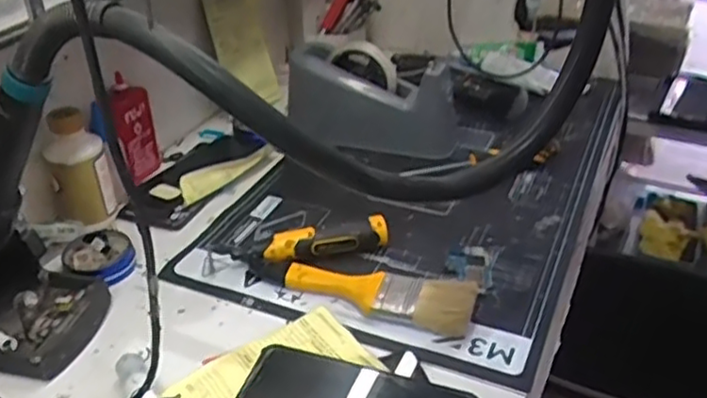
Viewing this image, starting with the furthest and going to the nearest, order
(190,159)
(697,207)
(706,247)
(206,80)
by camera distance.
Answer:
(697,207) > (706,247) > (190,159) > (206,80)

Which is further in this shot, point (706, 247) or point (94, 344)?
point (706, 247)

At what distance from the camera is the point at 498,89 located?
99.1 cm

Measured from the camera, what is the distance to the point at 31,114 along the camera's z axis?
45.3cm

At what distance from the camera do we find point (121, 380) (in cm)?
50.6

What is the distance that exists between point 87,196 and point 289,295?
23.8 centimetres

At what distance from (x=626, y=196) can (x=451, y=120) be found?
0.793 m

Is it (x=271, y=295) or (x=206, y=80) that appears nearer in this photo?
(x=206, y=80)

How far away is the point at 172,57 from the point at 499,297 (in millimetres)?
357

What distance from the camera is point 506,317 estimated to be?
57.4cm

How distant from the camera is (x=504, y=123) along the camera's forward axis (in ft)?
3.030

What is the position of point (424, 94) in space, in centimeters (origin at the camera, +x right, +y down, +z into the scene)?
(8.6, -12.6, 83.0)

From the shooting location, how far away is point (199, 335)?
57.3cm

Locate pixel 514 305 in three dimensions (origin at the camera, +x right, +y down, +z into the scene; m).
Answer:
(0.139, 0.092, 0.593)

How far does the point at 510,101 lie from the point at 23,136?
2.176ft

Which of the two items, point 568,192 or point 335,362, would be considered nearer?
point 335,362

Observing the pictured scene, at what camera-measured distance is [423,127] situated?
83.2 centimetres

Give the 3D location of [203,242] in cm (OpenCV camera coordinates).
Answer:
(-14.8, 4.3, 67.3)

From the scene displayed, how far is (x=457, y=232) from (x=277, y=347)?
245 millimetres

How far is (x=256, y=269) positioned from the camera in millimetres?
625

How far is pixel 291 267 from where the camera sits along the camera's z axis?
616 mm

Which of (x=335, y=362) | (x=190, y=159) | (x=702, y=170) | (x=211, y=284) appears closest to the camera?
(x=335, y=362)

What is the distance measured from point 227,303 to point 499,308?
23.5cm
